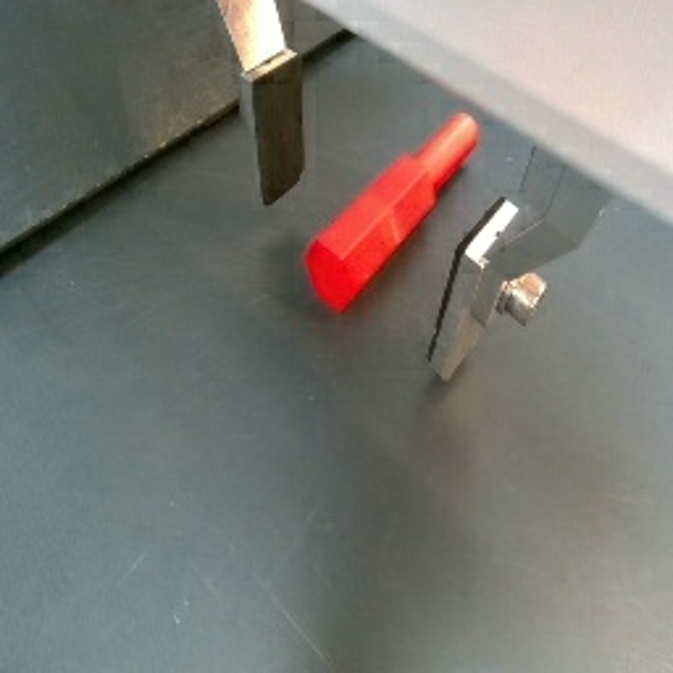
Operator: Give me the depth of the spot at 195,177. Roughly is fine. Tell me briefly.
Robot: It's about 194 millimetres away.
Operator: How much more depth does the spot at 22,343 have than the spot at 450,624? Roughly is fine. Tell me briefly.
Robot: Around 44 millimetres, I think.
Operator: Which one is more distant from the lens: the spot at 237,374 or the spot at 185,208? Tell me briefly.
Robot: The farther one is the spot at 185,208.
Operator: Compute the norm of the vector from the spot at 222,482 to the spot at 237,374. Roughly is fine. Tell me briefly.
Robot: Close to 29 millimetres.
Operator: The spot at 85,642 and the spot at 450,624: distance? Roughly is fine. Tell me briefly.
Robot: Straight line: 88 millimetres.
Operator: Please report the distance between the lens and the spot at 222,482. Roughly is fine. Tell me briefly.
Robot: Roughly 118 millimetres from the viewpoint.
